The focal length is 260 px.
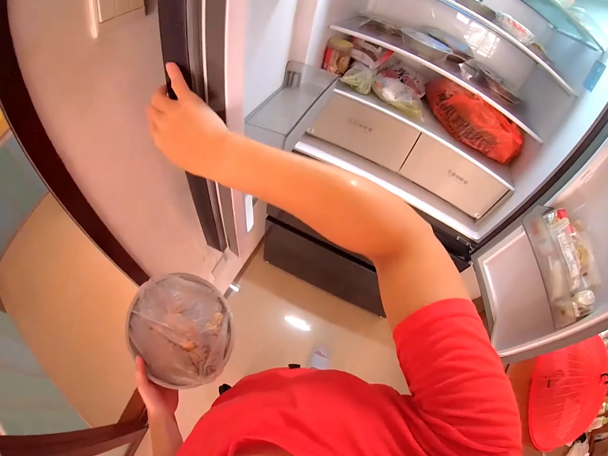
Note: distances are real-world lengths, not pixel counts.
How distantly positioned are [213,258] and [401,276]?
0.845 m

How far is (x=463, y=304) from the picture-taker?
0.187 m

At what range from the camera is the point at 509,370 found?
1.824ft

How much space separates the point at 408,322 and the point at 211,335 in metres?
0.317

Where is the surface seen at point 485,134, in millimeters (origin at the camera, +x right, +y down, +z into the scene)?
(503, -266, 572)

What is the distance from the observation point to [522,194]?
57.3 centimetres

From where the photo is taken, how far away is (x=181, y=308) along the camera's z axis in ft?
1.291

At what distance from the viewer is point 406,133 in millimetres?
689

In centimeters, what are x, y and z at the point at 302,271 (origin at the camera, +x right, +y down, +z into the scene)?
(-0.6, 22.7, 135.5)

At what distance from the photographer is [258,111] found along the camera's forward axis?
1.570 ft

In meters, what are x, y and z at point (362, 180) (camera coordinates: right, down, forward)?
(0.054, -0.044, 0.240)

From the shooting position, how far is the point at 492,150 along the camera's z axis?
58.9 cm

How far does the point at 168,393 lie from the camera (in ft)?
1.162

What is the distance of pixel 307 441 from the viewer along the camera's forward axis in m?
0.167
